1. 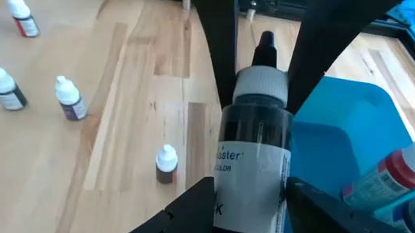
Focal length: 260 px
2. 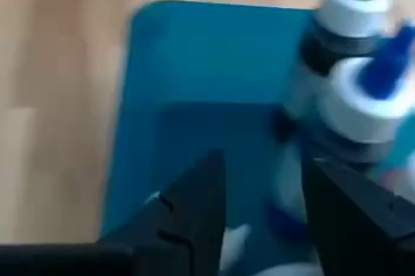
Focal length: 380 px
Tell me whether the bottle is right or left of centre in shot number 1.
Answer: left
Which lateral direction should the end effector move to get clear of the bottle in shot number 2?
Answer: left
